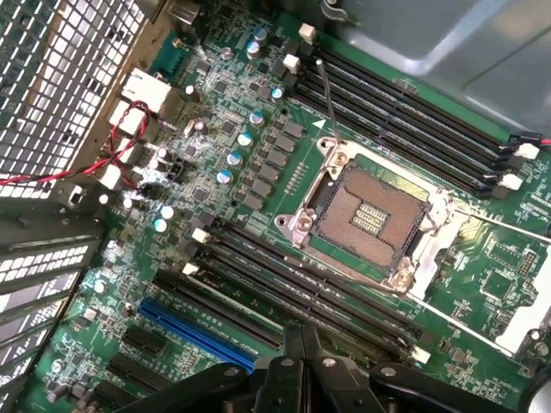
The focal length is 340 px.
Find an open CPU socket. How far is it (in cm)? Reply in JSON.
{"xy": [371, 215], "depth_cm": 21.5}
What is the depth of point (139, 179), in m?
0.22
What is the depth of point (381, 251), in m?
0.21
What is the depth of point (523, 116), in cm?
19.5
